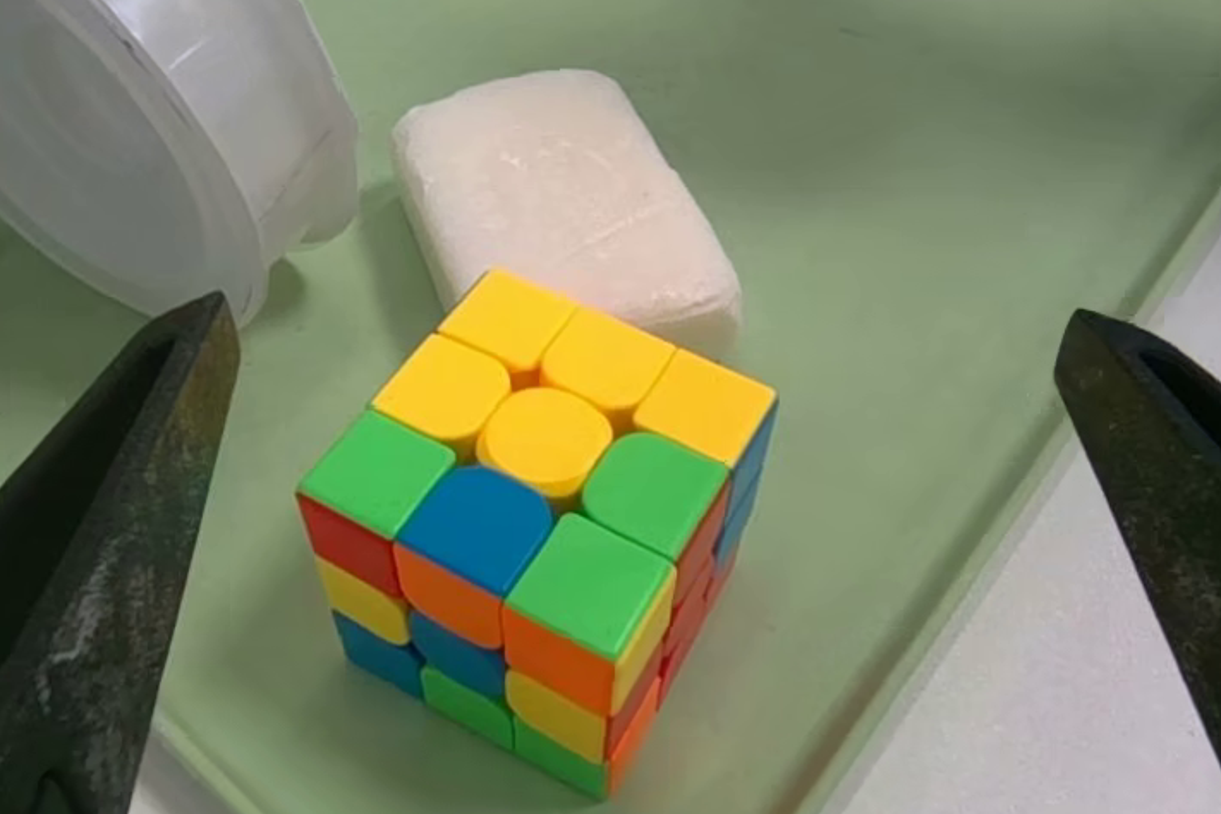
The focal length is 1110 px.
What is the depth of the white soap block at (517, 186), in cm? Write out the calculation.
True size ≈ 7.3 cm
Endpoints: (398, 162), (709, 226)
Apparent size = √((709 − 398)² + (226 − 162)²) = 318 px
Depth = focal length × true size ÷ apparent size = 1110 × 7.3 ÷ 318 = 25.5 cm
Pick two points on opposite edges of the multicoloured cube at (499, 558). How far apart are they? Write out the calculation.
True size ≈ 7.4 cm
Endpoints: (425, 701), (622, 325)
Apparent size = √((622 − 425)² + (701 − 325)²) = 424 px
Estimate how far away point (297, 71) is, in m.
0.209
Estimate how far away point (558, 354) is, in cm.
18.1
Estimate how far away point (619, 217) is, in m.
0.244
